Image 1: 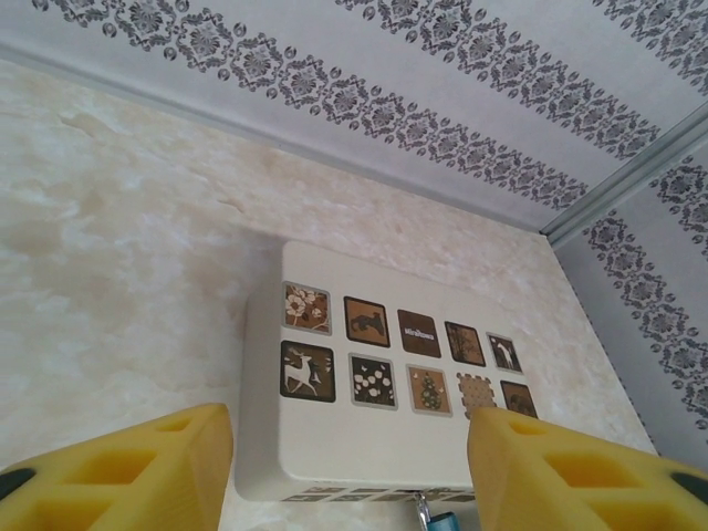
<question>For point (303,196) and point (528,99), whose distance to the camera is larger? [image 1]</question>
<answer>Point (528,99) sits farther back.</answer>
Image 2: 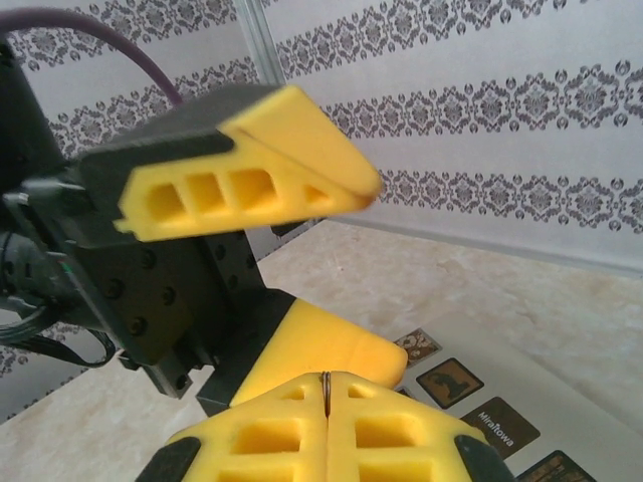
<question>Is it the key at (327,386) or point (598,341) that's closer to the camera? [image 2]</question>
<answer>The key at (327,386).</answer>
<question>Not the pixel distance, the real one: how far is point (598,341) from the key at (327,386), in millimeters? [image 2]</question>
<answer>I'd say 432 millimetres.</answer>
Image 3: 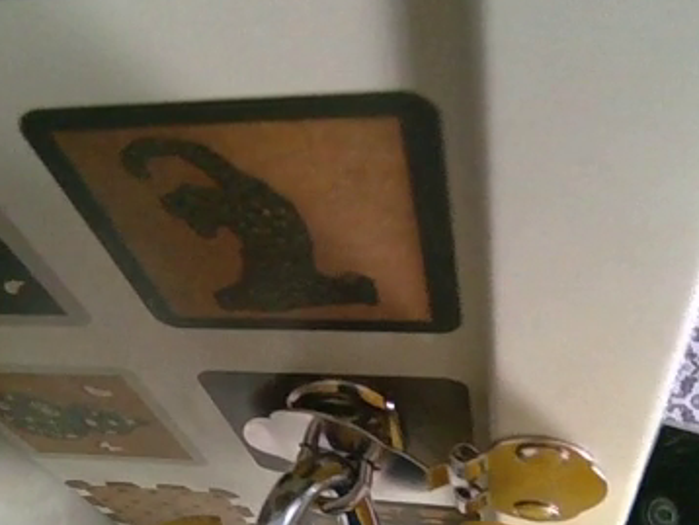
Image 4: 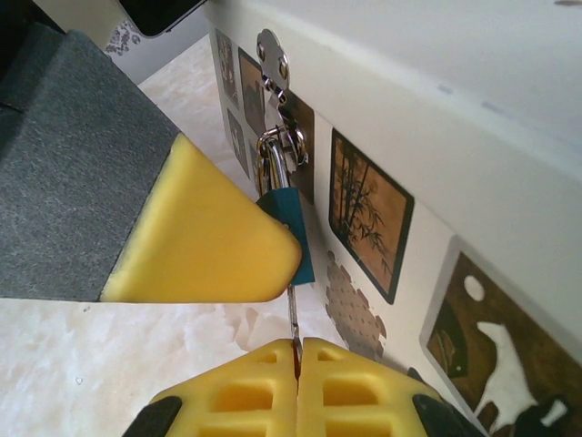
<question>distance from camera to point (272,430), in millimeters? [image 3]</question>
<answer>89 millimetres or so.</answer>
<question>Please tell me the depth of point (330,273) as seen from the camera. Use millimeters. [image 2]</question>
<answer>683 millimetres, roughly.</answer>
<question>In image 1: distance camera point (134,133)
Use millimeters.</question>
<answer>About 439 millimetres from the camera.</answer>
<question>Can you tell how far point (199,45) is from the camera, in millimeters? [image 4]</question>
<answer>The camera is 581 millimetres from point (199,45).</answer>
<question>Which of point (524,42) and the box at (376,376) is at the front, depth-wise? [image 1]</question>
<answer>Going with the box at (376,376).</answer>
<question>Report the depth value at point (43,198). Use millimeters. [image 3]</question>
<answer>That's 59 millimetres.</answer>
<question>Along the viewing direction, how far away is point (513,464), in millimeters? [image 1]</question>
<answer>Close to 71 millimetres.</answer>
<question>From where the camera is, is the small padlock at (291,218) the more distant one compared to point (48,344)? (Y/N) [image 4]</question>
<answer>N</answer>
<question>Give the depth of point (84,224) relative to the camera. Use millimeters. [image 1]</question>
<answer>About 358 millimetres from the camera.</answer>
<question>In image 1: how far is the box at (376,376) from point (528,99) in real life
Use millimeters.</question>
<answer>Around 489 millimetres.</answer>
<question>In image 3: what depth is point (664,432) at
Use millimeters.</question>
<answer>177 millimetres from the camera.</answer>
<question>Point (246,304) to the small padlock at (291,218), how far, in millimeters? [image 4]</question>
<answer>Around 130 millimetres.</answer>
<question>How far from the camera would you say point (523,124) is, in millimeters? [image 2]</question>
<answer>That's 520 millimetres.</answer>
